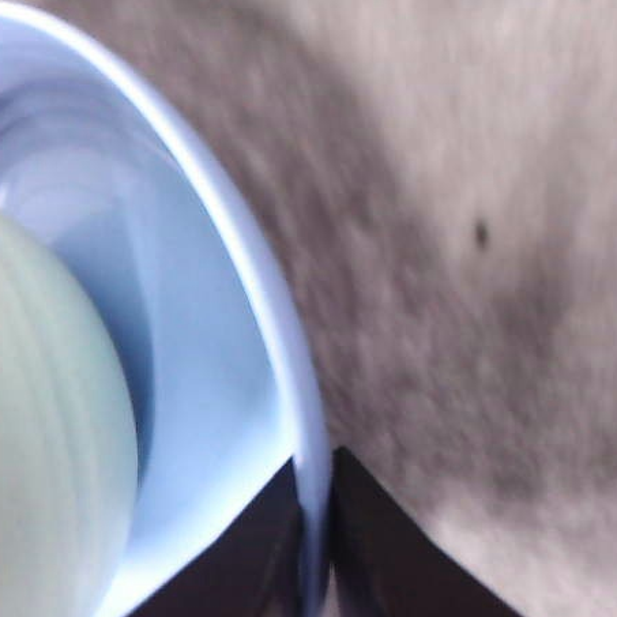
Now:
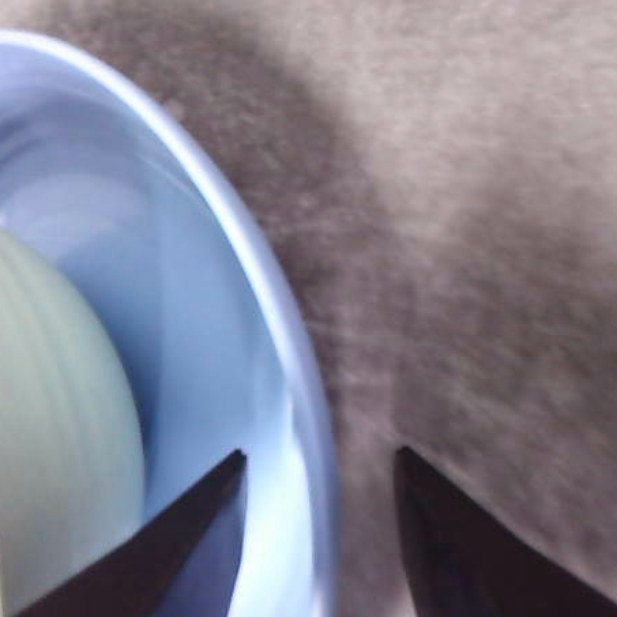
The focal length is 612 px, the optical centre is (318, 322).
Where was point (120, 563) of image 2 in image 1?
on the gripper
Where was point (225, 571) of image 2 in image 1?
on the gripper
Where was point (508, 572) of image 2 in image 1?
on the gripper
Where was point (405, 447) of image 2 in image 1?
on the gripper
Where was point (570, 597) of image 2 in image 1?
on the gripper
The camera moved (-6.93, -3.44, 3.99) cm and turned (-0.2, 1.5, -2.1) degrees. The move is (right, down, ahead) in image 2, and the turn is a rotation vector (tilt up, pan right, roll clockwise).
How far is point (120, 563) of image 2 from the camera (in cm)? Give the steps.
Match in image 1: it moves with the camera, so can't triangulate
Depth by eye ≈ 8.0 cm
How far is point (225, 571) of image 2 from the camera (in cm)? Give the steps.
Match in image 1: it moves with the camera, so can't triangulate
Depth by eye ≈ 10.3 cm
